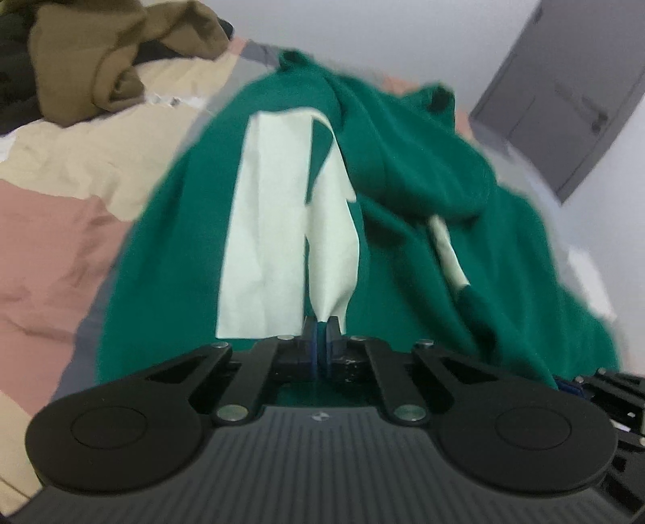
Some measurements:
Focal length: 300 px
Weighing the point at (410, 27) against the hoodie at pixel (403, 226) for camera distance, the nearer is the hoodie at pixel (403, 226).
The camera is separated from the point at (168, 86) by 0.367 meters.
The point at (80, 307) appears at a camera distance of 0.156 meters.
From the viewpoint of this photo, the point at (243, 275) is 0.172 meters away.
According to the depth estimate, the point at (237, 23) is 1.185 meters from the camera.
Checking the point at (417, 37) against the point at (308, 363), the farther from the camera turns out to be the point at (417, 37).
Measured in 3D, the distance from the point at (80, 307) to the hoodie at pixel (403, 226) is 0.257 meters.
